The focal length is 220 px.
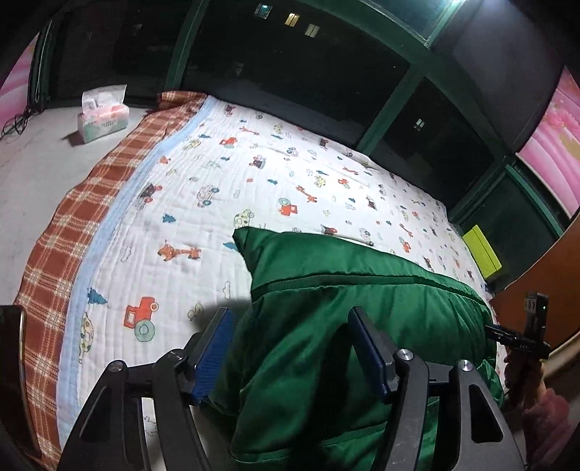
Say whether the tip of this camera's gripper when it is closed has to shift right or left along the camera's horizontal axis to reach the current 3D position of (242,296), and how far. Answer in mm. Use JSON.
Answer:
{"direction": "left", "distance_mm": 52}

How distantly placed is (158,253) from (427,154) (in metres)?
0.816

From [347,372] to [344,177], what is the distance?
49.7 cm

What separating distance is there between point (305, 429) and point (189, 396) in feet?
0.219

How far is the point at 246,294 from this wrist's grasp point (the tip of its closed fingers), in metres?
0.115

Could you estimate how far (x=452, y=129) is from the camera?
1.738 ft

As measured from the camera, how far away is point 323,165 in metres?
0.511

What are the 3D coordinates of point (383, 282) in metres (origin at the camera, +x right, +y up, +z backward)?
(0.066, -0.023, -0.147)

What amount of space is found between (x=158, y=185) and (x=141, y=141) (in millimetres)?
154

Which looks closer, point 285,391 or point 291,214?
point 285,391

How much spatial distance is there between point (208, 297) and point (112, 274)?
11.2 centimetres

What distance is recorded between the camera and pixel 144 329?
0.539ft

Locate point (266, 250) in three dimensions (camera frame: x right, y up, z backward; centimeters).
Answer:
(-1.6, -0.1, -15.0)

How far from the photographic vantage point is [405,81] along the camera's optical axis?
42.9 cm

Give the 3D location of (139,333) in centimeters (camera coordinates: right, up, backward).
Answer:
(-14.0, -7.7, -16.0)

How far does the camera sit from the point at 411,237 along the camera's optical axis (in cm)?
49.7

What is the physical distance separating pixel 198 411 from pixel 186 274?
13.9 centimetres

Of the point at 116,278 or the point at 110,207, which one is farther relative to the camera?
the point at 110,207

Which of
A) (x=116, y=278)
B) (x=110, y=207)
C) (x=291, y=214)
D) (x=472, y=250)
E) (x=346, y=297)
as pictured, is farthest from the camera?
(x=472, y=250)

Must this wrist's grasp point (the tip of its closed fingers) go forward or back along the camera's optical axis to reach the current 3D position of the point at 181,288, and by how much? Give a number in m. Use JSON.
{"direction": "forward", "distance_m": 0.075}

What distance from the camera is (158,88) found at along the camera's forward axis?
0.395m

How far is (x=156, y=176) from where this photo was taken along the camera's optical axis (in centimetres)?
28.6

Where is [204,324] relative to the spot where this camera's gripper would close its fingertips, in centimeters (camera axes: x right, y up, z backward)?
(-8.3, -3.8, -6.5)

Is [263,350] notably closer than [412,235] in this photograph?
Yes

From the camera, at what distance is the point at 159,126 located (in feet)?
1.203

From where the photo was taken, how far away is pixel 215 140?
1.314 feet

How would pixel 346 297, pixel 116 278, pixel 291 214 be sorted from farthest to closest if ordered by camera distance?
1. pixel 291 214
2. pixel 116 278
3. pixel 346 297
